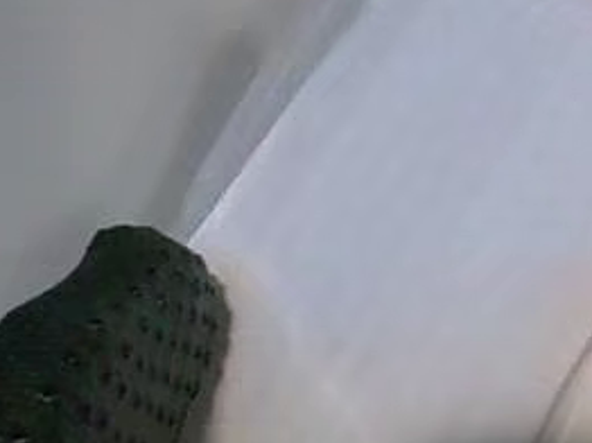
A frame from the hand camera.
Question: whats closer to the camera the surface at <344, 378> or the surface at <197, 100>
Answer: the surface at <344, 378>

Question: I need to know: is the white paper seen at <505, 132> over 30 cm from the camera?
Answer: no

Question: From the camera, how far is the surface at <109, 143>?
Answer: 17.2 cm

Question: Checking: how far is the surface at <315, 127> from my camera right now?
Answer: 11.0 cm

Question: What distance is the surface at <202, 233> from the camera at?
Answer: 10.6 cm

